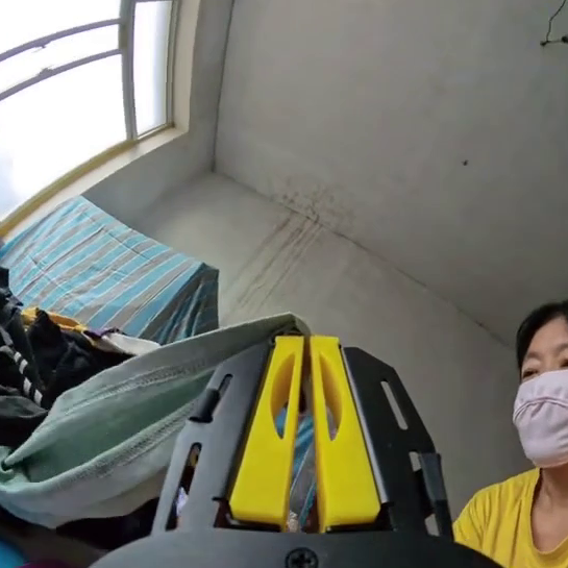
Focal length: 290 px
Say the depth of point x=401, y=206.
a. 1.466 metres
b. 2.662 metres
b

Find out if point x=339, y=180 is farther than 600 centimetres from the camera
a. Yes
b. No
b

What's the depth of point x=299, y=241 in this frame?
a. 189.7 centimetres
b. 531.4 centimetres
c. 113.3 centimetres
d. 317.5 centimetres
d

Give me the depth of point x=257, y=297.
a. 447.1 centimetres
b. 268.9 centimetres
b

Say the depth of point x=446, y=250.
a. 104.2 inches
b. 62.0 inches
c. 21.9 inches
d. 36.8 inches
a

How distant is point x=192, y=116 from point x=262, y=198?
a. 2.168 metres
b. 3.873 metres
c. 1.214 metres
c

